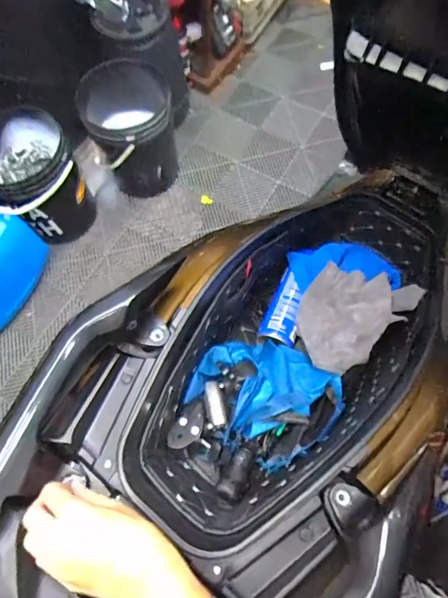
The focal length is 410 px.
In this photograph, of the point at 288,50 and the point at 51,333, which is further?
the point at 288,50

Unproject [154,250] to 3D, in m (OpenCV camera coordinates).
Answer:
(-0.263, -0.186, 1.558)

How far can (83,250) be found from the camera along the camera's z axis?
1543 mm

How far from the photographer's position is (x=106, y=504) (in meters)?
0.403

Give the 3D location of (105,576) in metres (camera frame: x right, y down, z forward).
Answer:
(-0.102, 0.239, 0.353)

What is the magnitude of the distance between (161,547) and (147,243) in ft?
4.243

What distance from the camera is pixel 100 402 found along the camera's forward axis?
19.43 inches

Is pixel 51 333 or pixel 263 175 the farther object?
pixel 263 175

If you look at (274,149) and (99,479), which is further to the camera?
(274,149)

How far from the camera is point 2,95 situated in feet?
4.256

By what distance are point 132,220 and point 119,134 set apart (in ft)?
1.144

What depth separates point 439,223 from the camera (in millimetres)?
783

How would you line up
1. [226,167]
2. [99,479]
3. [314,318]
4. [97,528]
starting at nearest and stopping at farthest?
1. [97,528]
2. [99,479]
3. [314,318]
4. [226,167]

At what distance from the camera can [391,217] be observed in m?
0.811

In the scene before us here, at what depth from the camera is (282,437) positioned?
0.589 m

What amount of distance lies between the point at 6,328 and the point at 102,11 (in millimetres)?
1121

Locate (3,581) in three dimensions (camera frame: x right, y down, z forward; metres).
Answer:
(-0.210, 0.269, 0.389)

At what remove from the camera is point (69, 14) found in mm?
1359

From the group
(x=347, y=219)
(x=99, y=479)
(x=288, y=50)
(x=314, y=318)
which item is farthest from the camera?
(x=288, y=50)

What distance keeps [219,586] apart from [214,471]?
16.2 centimetres

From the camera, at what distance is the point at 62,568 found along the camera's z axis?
1.180 ft

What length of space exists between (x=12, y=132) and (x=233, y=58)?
41.28 inches

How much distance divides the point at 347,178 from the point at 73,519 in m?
1.189
